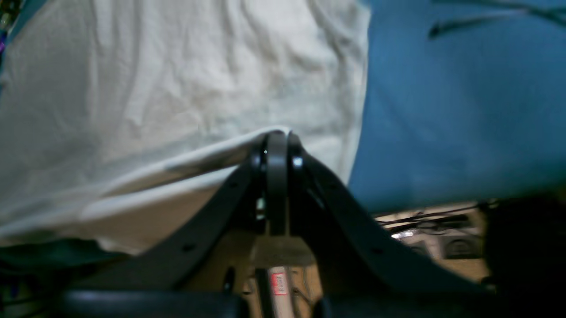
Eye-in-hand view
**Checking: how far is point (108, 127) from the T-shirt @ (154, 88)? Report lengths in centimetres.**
Approx. 8.0 centimetres.

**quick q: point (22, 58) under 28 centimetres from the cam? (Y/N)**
N.

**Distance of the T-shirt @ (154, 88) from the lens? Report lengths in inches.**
Approx. 10.1 inches.

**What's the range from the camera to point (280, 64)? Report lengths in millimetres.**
Approx. 204 millimetres.

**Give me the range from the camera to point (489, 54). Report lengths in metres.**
Approx. 0.151 metres.

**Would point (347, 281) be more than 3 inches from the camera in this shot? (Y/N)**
N.

